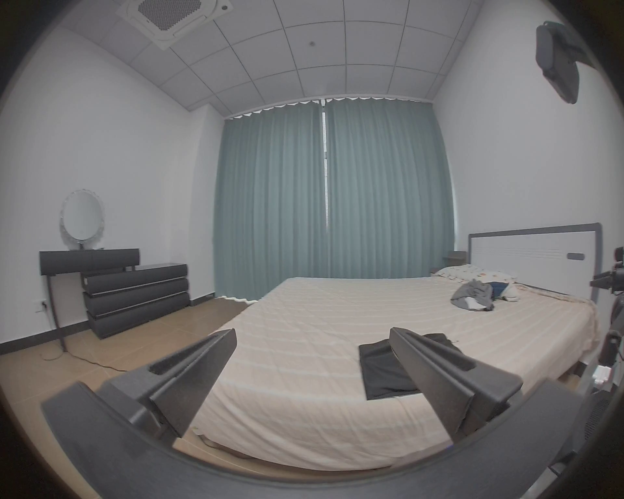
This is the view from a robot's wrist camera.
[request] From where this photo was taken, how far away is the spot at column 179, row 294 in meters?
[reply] 1.68 m
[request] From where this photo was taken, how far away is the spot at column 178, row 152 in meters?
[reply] 1.81 m
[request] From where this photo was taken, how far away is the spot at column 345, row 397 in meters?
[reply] 0.30 m
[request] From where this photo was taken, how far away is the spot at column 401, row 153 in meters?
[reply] 1.83 m
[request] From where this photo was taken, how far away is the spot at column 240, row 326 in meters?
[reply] 0.61 m
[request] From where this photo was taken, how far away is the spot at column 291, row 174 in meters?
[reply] 2.06 m
